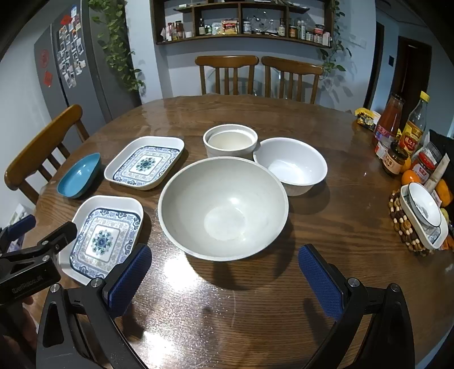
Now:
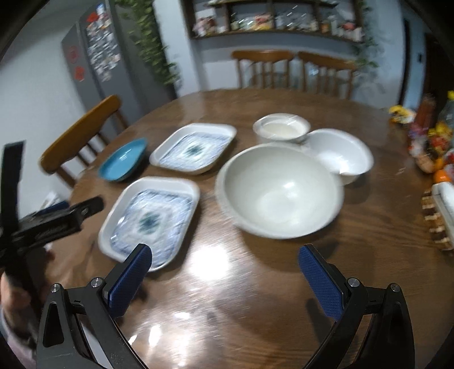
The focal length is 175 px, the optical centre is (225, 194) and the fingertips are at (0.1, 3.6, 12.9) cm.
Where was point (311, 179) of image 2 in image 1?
[260, 191]
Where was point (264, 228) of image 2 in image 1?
[208, 247]
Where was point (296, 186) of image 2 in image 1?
[245, 199]
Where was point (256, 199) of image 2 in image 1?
[202, 214]
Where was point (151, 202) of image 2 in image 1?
[103, 220]
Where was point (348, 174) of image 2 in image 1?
[303, 183]
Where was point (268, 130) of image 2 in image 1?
[218, 141]
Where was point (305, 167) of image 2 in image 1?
[254, 179]
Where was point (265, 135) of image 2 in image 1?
[214, 146]
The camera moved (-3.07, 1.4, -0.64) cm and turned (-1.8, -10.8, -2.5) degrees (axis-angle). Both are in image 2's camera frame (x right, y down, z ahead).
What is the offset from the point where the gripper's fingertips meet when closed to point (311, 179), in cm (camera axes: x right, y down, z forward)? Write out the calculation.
Same point in image 1: (260, 191)
Lens distortion: too large to triangulate
Estimated depth ≈ 21.8 cm
Right of the camera ≈ 11.7 cm
Down from the camera ≈ -2.0 cm
From the fingertips = (right, down, depth) - fingertips = (11.7, -2.0, 21.8) - (0.1, 3.6, 12.9) = (11.6, -5.6, 8.9) cm
Would closing now pinch that exact spot? no
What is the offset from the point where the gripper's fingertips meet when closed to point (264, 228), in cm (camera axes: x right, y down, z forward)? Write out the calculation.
Same point in image 1: (208, 247)
Lens distortion: small
Without the rotation = (208, 247) rotated by (1.8, 10.8, 2.5) degrees = (239, 241)
Parallax in x = 239 - 264 = -25 px
Pixels from centre = 239 - 225 = 14 px
Depth = (focal length × move right - pixels from centre × move ahead) / parallax = (175 × (-3.07) - 14 × (-0.64)) / (-25) = (-537.25 - (-8.96)) / (-25) = -528.29 / (-25) = 21.1 cm
Right of the camera ≈ 4.9 cm
Down from the camera ≈ 4.2 cm
From the fingertips = (right, down, depth) - fingertips = (4.9, 4.2, 21.1) - (0.1, 3.6, 12.9) = (4.8, 0.6, 8.2) cm
Would closing now pinch that exact spot? no
